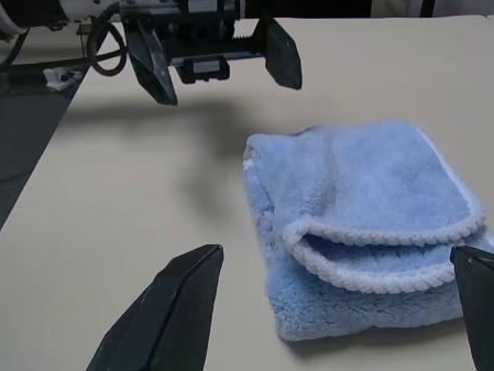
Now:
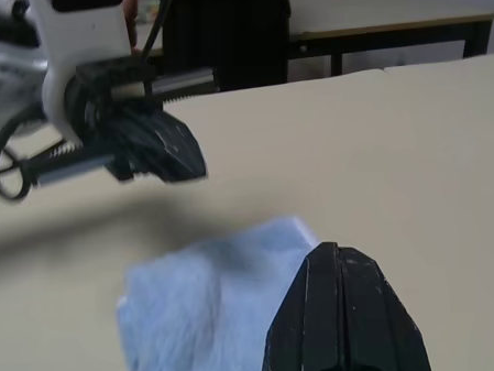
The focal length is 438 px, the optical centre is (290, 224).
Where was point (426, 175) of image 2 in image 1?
[480, 91]
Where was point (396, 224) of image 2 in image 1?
[441, 117]
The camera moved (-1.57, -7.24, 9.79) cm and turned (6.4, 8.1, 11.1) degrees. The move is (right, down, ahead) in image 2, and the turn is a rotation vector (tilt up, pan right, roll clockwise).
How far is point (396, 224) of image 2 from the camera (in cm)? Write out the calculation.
In image 1: (441, 117)
Lens distortion: small
With the camera's turn undone = (441, 117) rotated by (-6.4, -8.1, -11.1) degrees = (355, 151)
Parallax in y = 151 - 224 = -73 px
Pixels from centre = 151 - 224 = -73 px
Depth = (focal length · move down - pixels from centre · move ahead) / parallax = (438 · (-7.24) - (-73) · 9.79) / (-73) = (-3171.12 - (-714.67)) / (-73) = -2456.45 / (-73) = 33.6 cm
